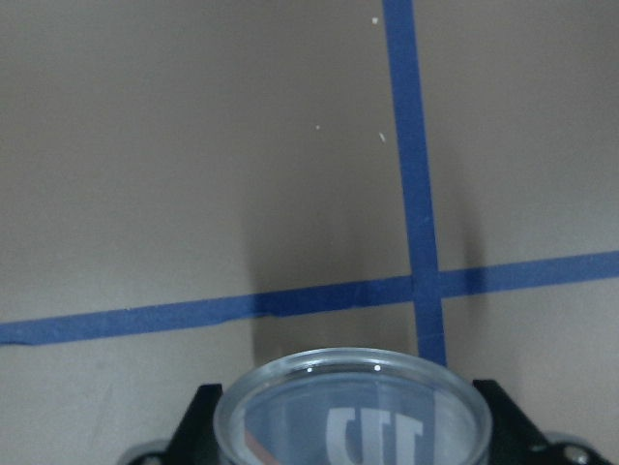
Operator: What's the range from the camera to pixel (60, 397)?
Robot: 16.9 cm
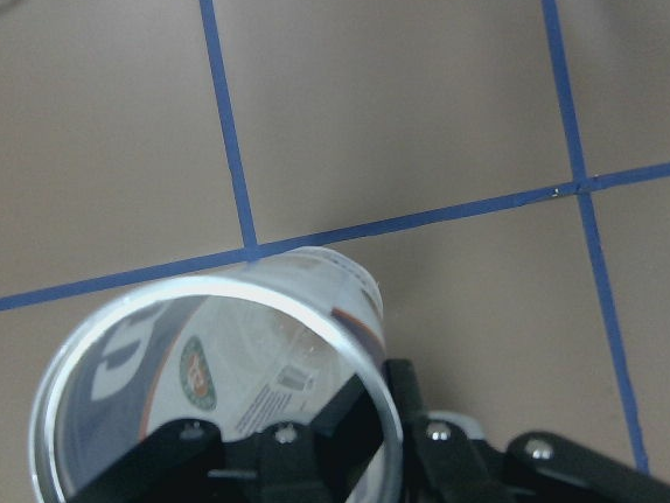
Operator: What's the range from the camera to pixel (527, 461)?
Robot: 10.2 cm
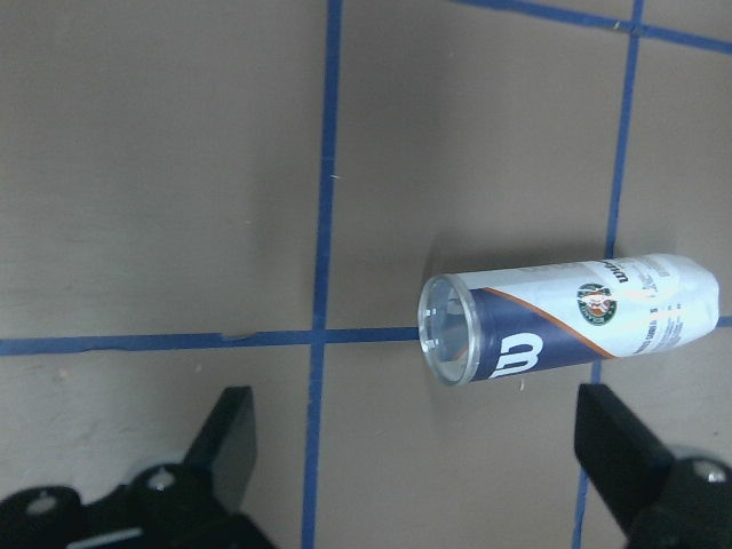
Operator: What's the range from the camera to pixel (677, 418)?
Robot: 49.1 cm
